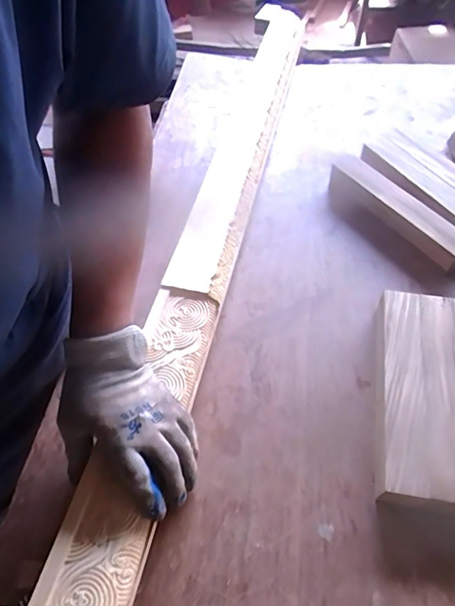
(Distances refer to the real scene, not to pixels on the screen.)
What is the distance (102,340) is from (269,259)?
12.36 inches

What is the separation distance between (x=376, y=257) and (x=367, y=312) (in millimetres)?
112

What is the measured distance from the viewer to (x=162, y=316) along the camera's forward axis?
0.53 meters

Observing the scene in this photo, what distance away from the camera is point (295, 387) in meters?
0.51

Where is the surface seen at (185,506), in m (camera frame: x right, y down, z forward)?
(-0.044, 0.215, 0.426)

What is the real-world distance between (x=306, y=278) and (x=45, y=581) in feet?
1.54

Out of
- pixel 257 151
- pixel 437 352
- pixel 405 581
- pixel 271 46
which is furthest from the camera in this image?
pixel 271 46

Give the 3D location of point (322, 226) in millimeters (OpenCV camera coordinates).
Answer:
(151, -120, 671)

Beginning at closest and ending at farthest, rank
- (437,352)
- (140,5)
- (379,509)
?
(140,5) → (379,509) → (437,352)

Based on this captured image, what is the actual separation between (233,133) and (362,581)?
0.71 m

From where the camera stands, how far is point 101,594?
34.7 cm

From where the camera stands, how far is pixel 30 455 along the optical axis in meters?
0.46

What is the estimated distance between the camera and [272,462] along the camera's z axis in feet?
1.48

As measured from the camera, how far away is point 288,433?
0.47 m

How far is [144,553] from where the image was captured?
1.235ft

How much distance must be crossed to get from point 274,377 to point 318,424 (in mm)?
76

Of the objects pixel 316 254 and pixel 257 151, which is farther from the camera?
pixel 257 151

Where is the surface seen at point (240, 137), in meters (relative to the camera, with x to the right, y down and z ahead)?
(0.024, -0.293, 0.766)

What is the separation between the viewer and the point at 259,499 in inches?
16.75

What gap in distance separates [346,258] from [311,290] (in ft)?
0.26

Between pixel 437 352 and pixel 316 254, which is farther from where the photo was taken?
pixel 316 254

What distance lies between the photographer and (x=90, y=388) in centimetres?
39.8

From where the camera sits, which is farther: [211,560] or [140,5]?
[211,560]
